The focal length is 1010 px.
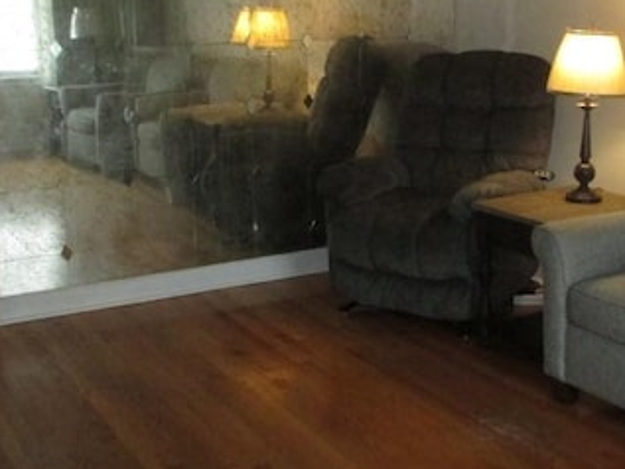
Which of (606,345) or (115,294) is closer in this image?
(606,345)

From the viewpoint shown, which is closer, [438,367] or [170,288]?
[438,367]

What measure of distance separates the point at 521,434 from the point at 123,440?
4.07ft

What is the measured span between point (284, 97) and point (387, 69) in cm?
53

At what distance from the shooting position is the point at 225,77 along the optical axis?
4484 mm

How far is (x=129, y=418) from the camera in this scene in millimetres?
3395

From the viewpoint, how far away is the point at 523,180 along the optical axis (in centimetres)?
398

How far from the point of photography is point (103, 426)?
11.0 feet

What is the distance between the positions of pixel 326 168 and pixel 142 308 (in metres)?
1.00

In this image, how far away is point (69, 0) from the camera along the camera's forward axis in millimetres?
4105

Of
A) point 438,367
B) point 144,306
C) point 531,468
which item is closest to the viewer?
point 531,468

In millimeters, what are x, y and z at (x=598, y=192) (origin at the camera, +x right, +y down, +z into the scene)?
(1090, -160, 3753)

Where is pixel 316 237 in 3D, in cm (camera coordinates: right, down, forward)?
(2, 1, 497)

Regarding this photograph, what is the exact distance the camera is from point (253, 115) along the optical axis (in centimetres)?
460

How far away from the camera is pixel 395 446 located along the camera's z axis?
313cm

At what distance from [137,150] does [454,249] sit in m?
1.45

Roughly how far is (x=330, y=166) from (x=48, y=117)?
1.18 m

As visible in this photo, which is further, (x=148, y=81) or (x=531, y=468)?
(x=148, y=81)

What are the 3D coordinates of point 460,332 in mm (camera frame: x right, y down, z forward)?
(604, 398, 4097)

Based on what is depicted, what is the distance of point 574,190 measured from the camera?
12.3 ft

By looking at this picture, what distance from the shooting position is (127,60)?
4.25 meters

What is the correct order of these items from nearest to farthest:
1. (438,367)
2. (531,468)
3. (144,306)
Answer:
(531,468) < (438,367) < (144,306)

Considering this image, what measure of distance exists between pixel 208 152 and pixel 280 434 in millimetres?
1696
